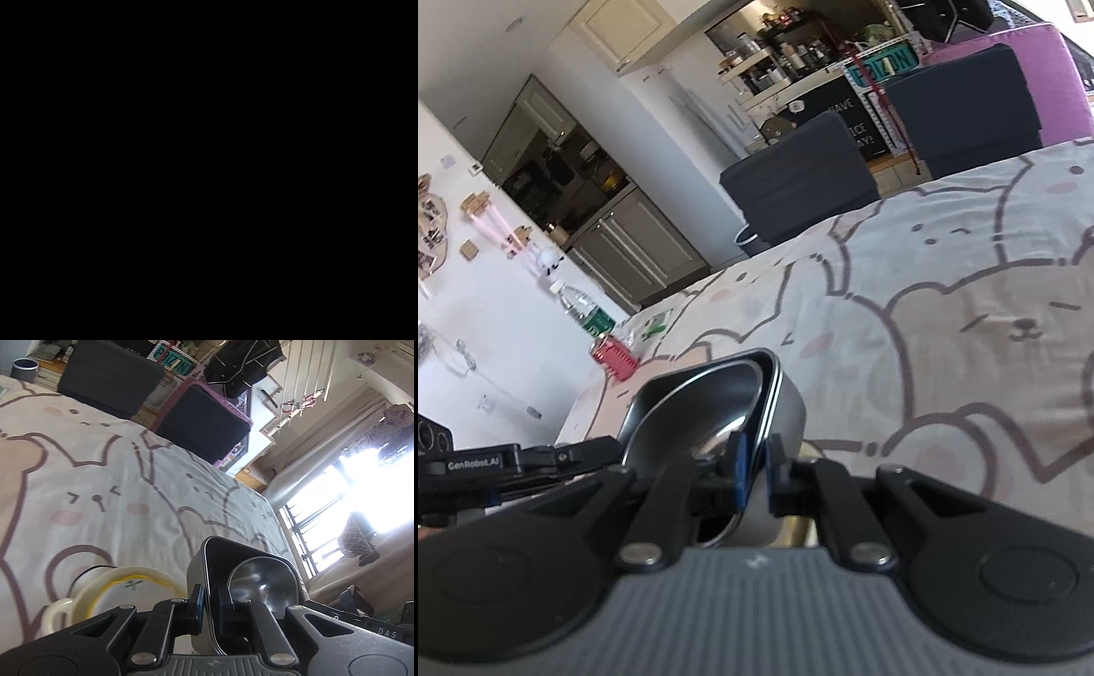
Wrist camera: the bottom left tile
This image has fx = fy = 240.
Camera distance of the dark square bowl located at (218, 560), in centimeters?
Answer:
19.0 centimeters.
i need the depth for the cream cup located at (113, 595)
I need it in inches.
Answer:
It's roughly 9.4 inches from the lens.
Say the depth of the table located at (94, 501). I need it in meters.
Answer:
Maybe 0.366 meters.
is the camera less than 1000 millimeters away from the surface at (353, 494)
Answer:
No
